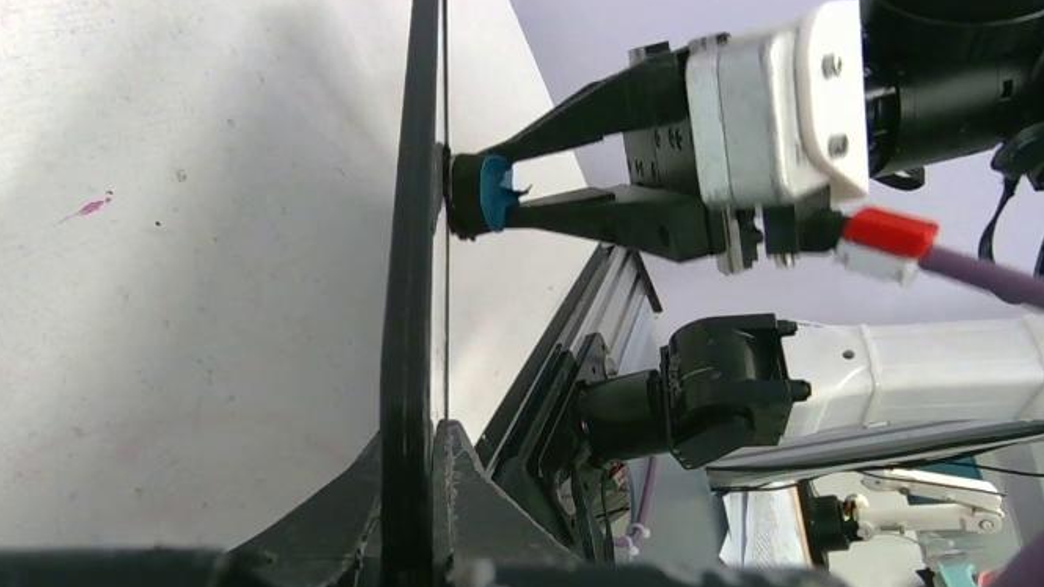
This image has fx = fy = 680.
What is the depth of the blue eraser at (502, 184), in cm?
28.3
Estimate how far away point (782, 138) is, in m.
0.166
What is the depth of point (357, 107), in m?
0.376
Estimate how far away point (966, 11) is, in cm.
21.0
